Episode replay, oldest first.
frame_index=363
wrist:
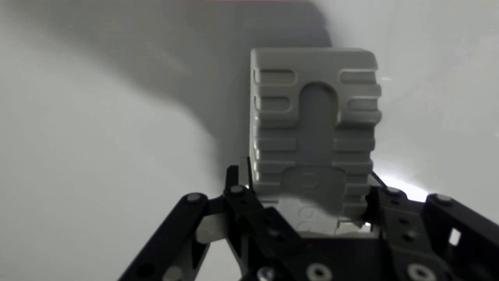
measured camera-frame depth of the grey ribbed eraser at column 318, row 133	0.123 m.
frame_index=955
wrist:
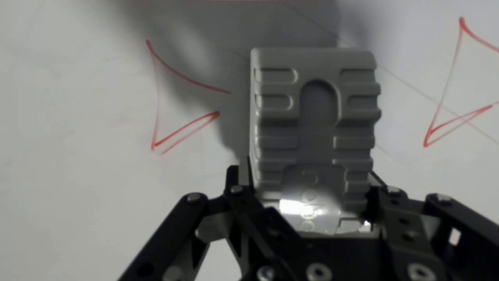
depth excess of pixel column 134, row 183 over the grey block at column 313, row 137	0.062 m.
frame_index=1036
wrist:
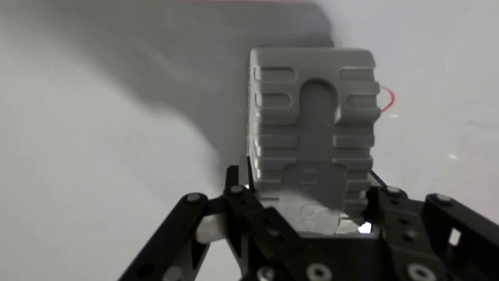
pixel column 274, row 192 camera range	0.127 m.
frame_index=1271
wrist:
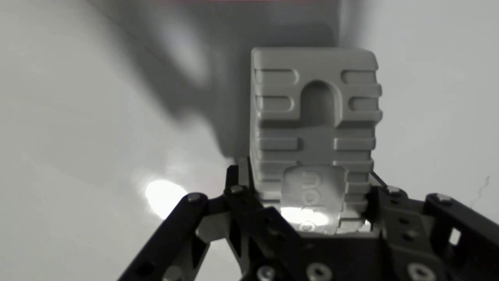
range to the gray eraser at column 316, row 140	0.122 m.
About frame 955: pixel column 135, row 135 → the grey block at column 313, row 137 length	0.116 m.
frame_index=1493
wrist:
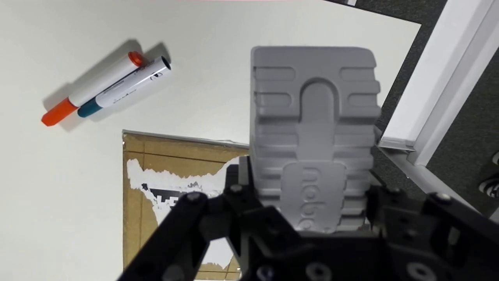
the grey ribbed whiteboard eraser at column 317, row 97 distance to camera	0.123 m.
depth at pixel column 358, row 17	0.303 m.
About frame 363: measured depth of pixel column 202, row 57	0.179 m.
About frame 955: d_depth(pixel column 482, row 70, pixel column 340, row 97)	0.048 m.
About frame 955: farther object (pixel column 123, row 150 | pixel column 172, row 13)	Pixel column 123, row 150.
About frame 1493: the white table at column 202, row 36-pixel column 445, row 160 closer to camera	The white table at column 202, row 36.
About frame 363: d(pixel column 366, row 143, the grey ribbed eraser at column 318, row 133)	0.022 m.
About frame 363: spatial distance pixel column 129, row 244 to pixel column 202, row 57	0.186 m.
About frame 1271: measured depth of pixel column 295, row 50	0.118 m.
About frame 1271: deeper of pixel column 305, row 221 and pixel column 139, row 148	Pixel column 139, row 148.
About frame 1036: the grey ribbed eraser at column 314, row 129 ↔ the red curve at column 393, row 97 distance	0.074 m.
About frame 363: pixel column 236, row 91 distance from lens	0.185 m.
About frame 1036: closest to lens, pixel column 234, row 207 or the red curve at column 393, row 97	Pixel column 234, row 207.
